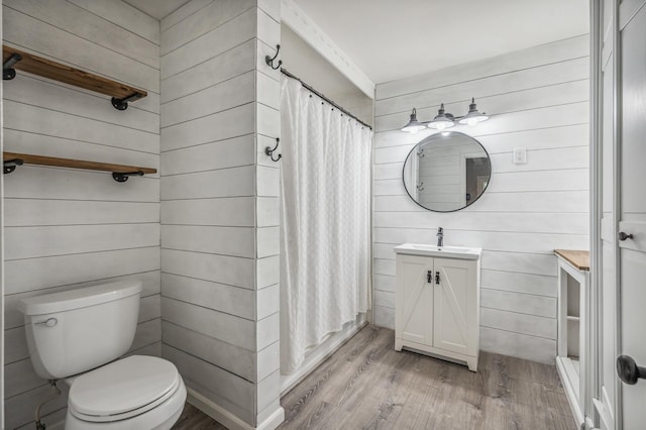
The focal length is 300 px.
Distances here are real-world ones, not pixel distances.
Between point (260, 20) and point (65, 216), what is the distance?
4.67 feet

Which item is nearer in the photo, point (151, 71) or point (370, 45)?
point (151, 71)

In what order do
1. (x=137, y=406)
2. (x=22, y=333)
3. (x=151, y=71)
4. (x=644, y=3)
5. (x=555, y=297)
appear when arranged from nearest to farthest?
(x=644, y=3), (x=137, y=406), (x=22, y=333), (x=151, y=71), (x=555, y=297)

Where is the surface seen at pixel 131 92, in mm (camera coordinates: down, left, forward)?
(-668, 1041, 1658)

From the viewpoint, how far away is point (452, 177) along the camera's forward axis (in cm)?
267

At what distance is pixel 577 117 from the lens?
7.27 ft

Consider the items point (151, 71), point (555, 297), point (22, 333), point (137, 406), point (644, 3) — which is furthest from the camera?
point (555, 297)

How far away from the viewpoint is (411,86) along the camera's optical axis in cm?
284

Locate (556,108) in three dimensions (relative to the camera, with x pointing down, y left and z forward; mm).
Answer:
(-794, -1743, 2271)

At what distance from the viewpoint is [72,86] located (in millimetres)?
1599

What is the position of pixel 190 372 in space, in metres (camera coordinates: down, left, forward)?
(0.95, 0.80, 1.84)

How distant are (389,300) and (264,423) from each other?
171 cm

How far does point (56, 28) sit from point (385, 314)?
3.12m

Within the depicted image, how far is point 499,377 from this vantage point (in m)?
2.14

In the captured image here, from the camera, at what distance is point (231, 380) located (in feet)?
5.35

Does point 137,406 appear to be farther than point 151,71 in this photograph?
No

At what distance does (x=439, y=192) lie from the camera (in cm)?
271

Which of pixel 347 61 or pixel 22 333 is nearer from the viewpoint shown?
pixel 22 333

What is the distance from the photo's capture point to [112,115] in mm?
1760

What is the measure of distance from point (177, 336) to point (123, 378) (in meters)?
0.57

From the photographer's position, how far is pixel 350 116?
8.56ft

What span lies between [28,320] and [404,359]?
2280mm

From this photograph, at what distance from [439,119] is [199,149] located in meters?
1.84
